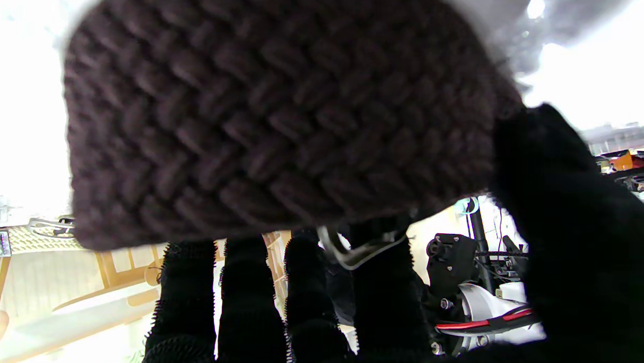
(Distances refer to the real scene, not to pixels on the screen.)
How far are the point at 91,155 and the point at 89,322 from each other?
614mm

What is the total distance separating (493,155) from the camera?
0.217 ft

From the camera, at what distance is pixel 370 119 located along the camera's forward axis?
0.186 ft

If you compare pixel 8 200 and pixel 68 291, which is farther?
pixel 68 291

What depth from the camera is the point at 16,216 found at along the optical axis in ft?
0.666

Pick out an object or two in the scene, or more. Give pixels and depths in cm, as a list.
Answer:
- dark brown braided belt (281,119): 5.5 cm

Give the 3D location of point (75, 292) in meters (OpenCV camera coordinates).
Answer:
(-0.424, 0.191, 0.484)

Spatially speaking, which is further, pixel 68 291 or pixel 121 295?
pixel 121 295

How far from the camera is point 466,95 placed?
6.2 cm

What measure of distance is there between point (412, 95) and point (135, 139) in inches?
2.18

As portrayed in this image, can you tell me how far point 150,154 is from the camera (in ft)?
0.183

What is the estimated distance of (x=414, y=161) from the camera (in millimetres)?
59

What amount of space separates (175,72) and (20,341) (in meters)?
0.610

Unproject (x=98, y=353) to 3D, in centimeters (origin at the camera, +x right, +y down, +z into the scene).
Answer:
(-38.5, 29.7, 48.5)

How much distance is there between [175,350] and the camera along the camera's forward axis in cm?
8.8

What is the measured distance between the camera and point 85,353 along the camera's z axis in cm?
47.1

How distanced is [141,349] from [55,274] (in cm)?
20.7
